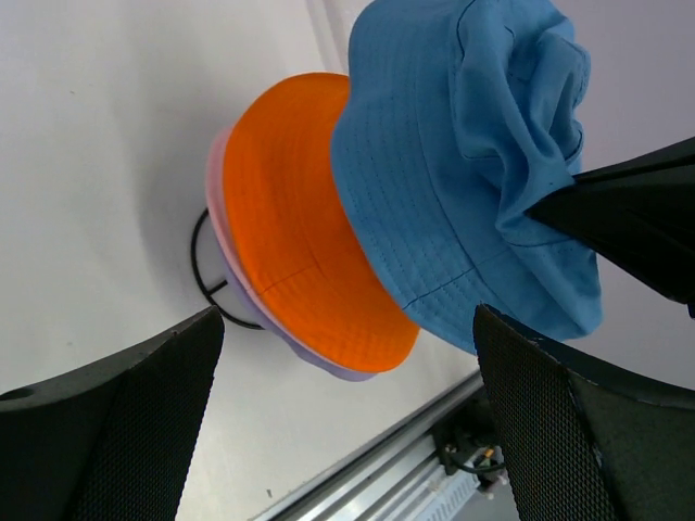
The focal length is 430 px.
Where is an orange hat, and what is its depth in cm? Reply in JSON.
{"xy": [302, 261], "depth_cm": 26.8}
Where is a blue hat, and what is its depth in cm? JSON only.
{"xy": [459, 189], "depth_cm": 20.3}
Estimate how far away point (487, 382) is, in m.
0.13
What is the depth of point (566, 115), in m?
0.18
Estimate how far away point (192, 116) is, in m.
0.41
